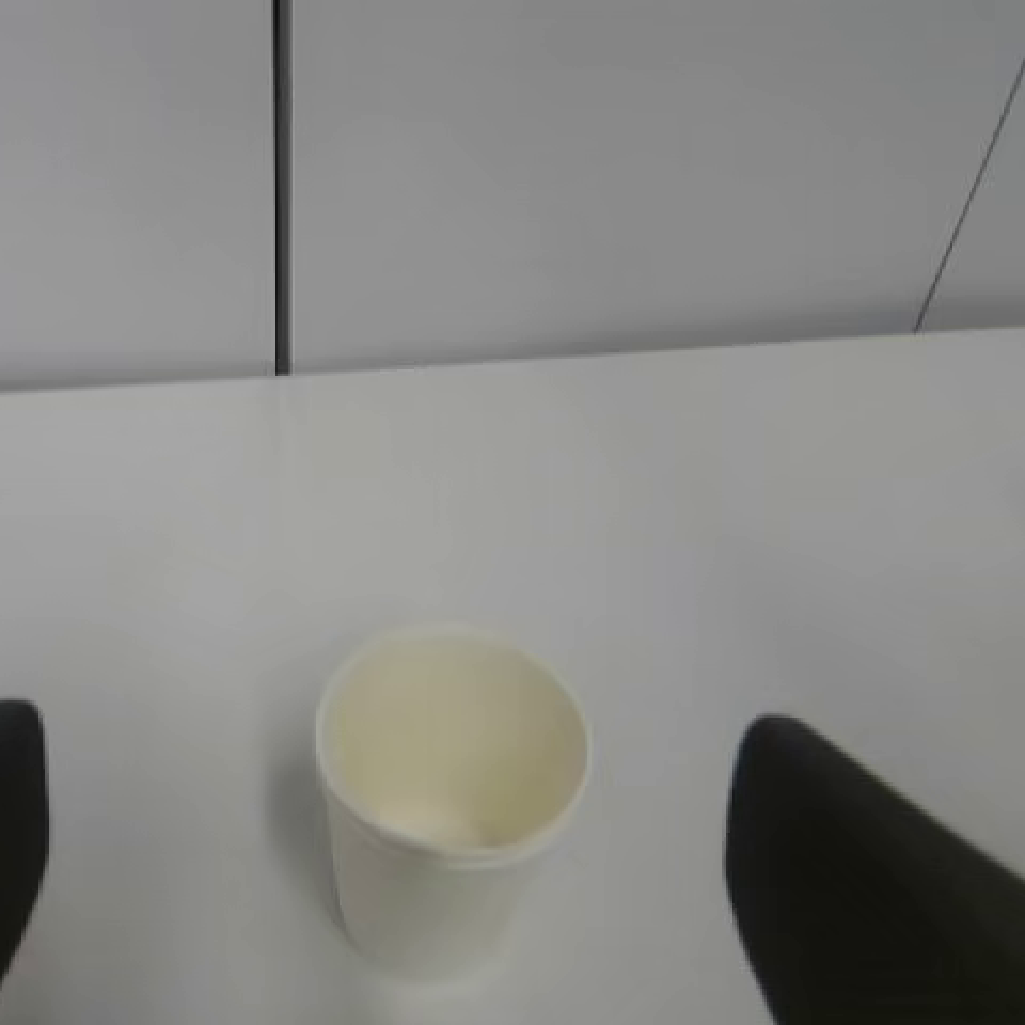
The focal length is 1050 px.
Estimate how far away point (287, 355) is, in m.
0.55
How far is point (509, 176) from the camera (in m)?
0.51
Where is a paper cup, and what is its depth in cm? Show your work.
Position in the image: (449, 737)
Opposite edges: (349, 931), (508, 646)
Apparent size = sqrt((508 - 349)^2 + (931 - 646)^2) = 326 px
True size ≈ 8.9 cm
Depth = focal length * true size / apparent size = 1050 * 8.9 / 326 = 28.7 cm
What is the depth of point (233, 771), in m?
0.35
